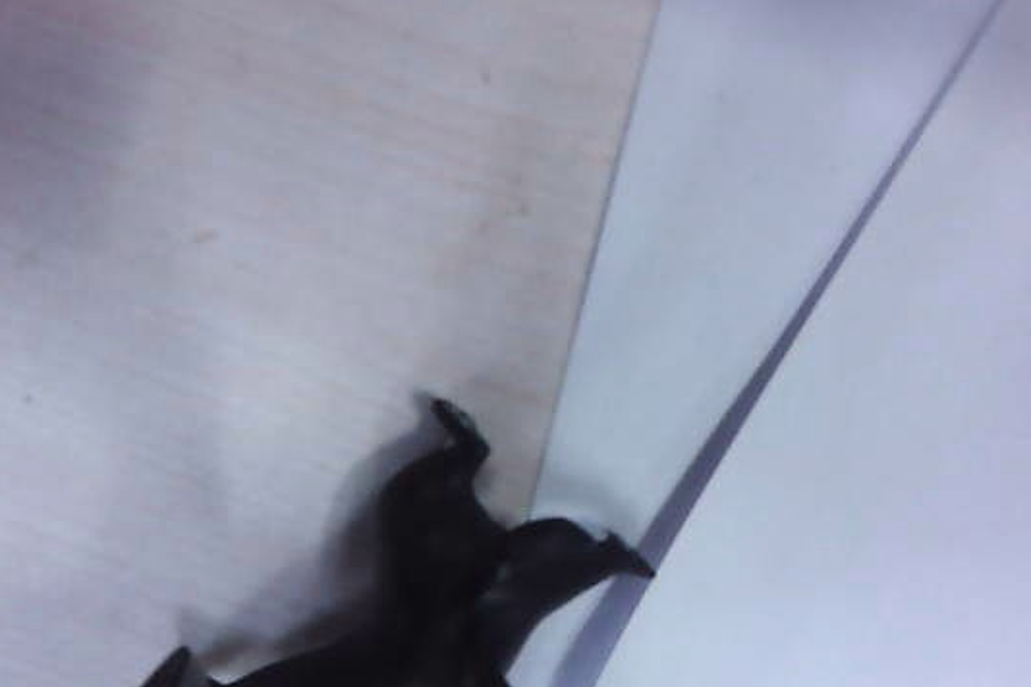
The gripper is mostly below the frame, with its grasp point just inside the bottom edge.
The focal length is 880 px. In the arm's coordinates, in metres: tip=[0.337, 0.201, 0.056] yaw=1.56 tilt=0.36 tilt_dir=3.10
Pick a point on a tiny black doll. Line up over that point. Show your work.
Tiny black doll: at (433, 591)
Spot straight below the gripper: (358, 558)
Offset right in the picture ≈ 0.010 m
Offset up in the picture ≈ 0.001 m
Picture right, in the arm's axes = (cos(yaw), sin(yaw)) = (cos(1.56), sin(1.56)) = (0.011, 1.000)
Picture up, in the arm's axes = (-sin(yaw), cos(yaw)) = (-1.000, 0.011)
Move = offset right × picture right + offset up × picture up = 0.010 × (0.011, 1.000) + 0.001 × (-1.000, 0.011) = (-0.001, 0.010) m
New position = tip + move = (0.337, 0.201) + (-0.001, 0.010) = (0.336, 0.211) m
Length of the move = √((-0.001)² + 0.010²) = 0.010 m
Lined up to begin with (within 0.02 m)? 0.010 < 0.02, so yes
